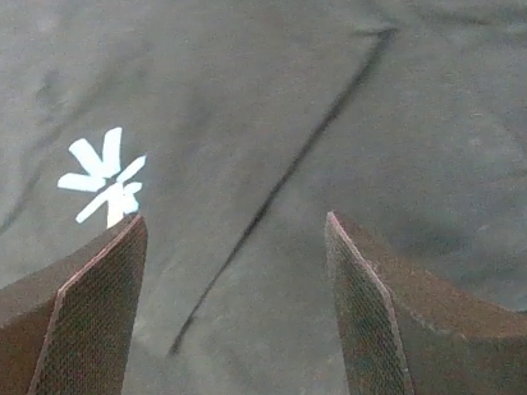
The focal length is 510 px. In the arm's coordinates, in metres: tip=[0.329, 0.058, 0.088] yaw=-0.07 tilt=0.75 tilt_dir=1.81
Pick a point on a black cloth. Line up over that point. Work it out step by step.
Black cloth: at (404, 40)
Going straight down, the gripper lands at: (281, 181)
Gap right in the picture: about 0.046 m
Gap up in the picture: about 0.054 m
Picture right, in the arm's axes = (cos(yaw), sin(yaw)) = (cos(-0.07), sin(-0.07)) = (0.998, -0.070)
Picture up, in the arm's axes = (-sin(yaw), cos(yaw)) = (0.070, 0.998)
Move = gap right * picture right + gap up * picture up = 0.046 * (0.998, -0.070) + 0.054 * (0.070, 0.998) = (0.050, 0.051) m
Goal = tip + move = (0.329, 0.058) + (0.050, 0.051) = (0.379, 0.109) m
Length of the move = sqrt(0.050^2 + 0.051^2) = 0.071 m
Lined up to begin with (within 0.02 m)? 0.071 >= 0.02, so no
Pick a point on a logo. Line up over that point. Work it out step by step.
Logo: at (102, 170)
Going straight down, the gripper lands at: (281, 181)
Gap right in the picture: about -0.087 m
Gap up in the picture: about 0.000 m
Picture right, in the arm's axes = (cos(yaw), sin(yaw)) = (cos(-0.07), sin(-0.07)) = (0.998, -0.070)
Picture up, in the arm's axes = (-sin(yaw), cos(yaw)) = (0.070, 0.998)
Move = gap right * picture right + gap up * picture up = -0.087 * (0.998, -0.070) + 0.000 * (0.070, 0.998) = (-0.087, 0.006) m
Goal = tip + move = (0.329, 0.058) + (-0.087, 0.006) = (0.242, 0.064) m
Length of the move = sqrt((-0.087)^2 + 0.006^2) = 0.087 m
Lined up to begin with (within 0.02 m)? 0.087 >= 0.02, so no
